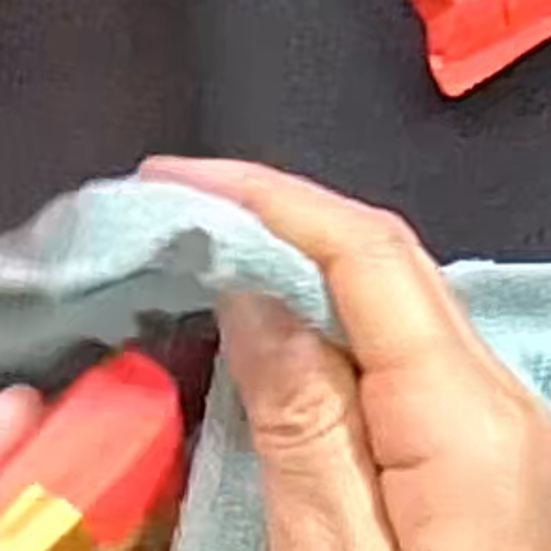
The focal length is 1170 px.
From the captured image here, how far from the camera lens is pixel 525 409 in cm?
20.2

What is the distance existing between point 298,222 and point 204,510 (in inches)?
2.24

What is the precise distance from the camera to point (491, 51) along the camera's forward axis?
303 millimetres

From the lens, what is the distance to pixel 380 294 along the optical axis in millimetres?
203

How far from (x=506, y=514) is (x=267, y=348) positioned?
0.167 feet

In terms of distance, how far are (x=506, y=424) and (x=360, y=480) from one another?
2.7cm

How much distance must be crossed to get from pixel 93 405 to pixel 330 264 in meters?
0.05

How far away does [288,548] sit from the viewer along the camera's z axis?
200mm

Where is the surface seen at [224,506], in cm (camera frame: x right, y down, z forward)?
(-0.9, 4.3, 21.6)

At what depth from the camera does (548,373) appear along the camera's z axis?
10.41 inches

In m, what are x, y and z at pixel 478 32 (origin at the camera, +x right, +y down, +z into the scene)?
(0.052, -0.062, 0.302)

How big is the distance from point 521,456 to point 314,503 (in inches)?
1.43

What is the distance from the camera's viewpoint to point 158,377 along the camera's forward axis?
21.8cm

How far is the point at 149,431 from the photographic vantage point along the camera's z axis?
21.4cm

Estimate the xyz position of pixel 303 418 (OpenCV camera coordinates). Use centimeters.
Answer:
(0.5, 2.5, 20.4)

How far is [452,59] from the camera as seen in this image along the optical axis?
302 mm

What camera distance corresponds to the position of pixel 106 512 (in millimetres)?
209
